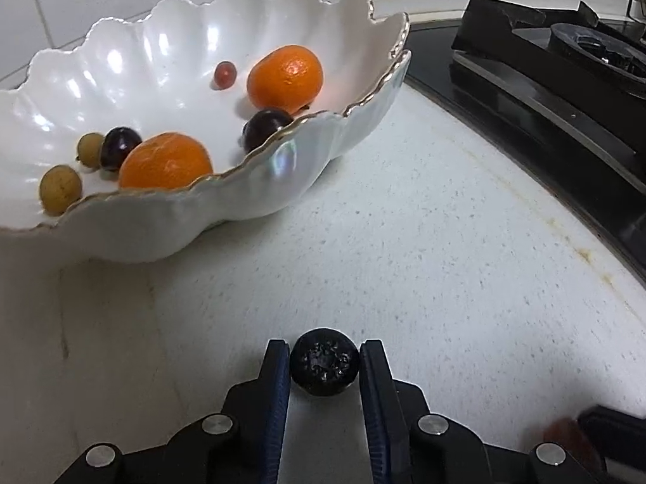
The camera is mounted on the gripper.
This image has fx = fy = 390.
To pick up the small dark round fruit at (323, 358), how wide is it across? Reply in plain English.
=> That'd be about 22 millimetres.
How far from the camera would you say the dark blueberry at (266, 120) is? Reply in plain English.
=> Close to 183 millimetres.
